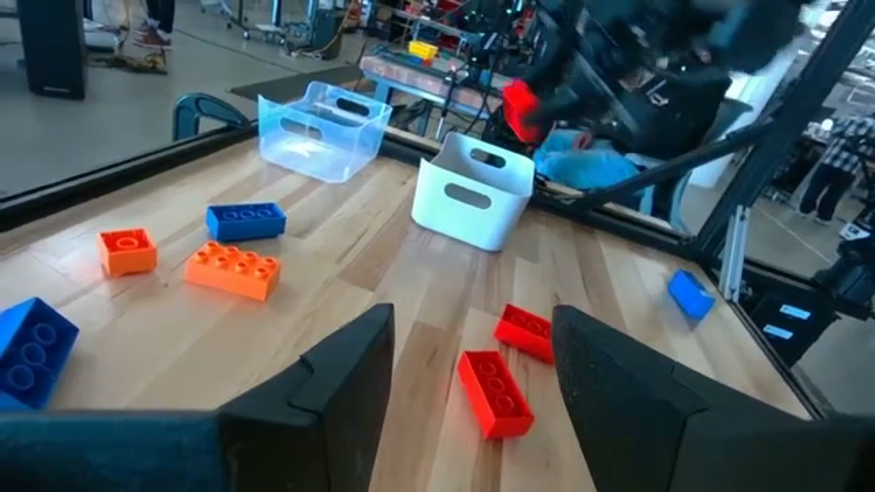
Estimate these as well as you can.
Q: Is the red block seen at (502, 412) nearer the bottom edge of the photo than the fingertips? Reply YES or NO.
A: YES
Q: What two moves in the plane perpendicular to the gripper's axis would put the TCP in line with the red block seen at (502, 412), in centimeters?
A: 3.1 right, 14.8 down
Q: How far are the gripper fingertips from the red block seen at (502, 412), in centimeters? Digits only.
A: 21.0
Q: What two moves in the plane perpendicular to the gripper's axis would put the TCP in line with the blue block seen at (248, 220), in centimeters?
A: 19.0 left, 5.9 down
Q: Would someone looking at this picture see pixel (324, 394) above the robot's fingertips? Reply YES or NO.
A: NO
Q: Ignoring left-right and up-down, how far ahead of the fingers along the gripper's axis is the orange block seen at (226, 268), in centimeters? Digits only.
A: 22.3
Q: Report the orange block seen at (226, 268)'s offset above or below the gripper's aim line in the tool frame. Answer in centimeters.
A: 7.6 down
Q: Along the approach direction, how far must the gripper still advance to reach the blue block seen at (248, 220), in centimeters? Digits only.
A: 29.7
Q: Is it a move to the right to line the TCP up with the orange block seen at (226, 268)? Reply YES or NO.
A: NO
